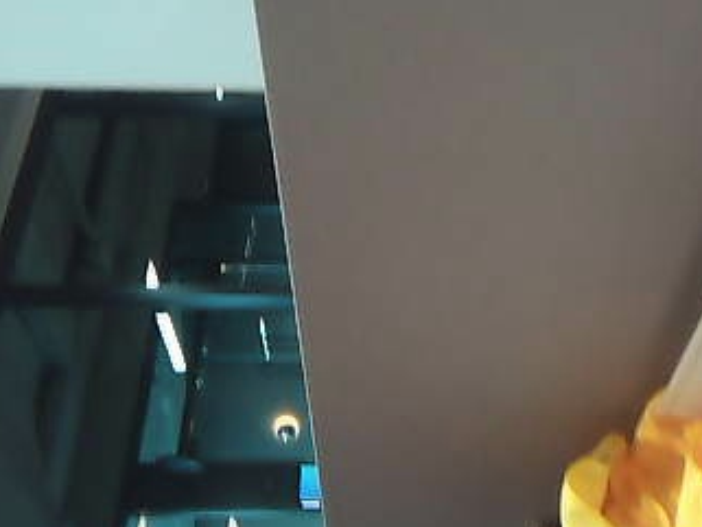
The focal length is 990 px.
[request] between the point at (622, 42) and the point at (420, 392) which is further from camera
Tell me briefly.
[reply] It's the point at (420, 392).
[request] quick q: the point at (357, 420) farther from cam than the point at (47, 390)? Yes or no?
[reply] No
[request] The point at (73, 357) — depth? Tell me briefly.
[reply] Somewhere near 504.1 centimetres.
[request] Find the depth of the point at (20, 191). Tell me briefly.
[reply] Estimated at 382.8 centimetres.
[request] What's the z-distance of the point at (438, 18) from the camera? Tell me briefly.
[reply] The camera is 49.9 centimetres from the point at (438, 18).
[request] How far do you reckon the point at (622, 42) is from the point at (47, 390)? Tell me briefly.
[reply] Straight line: 457.4 centimetres.
